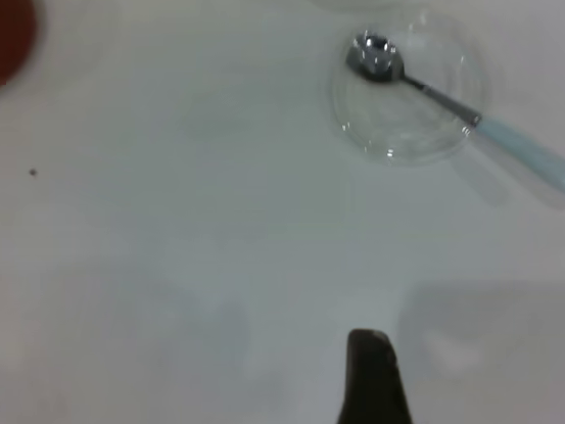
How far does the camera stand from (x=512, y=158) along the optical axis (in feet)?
1.100

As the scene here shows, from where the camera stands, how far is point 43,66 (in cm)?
38.6

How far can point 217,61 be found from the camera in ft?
1.215

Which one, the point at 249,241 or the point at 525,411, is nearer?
the point at 525,411

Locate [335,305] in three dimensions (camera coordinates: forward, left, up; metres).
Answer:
(0.335, -0.028, -0.050)

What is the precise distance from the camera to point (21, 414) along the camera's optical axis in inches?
13.76

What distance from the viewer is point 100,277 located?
0.357 metres

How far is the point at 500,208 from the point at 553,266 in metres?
0.038

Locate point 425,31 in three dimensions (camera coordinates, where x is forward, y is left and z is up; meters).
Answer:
(0.355, -0.081, 0.102)

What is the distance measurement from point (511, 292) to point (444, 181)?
0.066 m

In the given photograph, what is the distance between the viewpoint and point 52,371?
0.351 metres

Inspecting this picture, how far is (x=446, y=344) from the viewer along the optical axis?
1.060 ft

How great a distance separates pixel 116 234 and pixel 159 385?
8.9cm

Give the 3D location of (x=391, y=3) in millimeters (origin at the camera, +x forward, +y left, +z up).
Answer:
(361, -63, 120)

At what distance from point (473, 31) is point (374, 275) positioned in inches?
5.79

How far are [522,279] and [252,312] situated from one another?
0.141 metres

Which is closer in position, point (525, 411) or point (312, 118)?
point (525, 411)

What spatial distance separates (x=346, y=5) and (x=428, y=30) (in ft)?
0.161

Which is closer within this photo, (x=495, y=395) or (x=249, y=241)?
(x=495, y=395)

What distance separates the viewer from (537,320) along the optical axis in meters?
0.319

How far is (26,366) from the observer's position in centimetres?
35.4
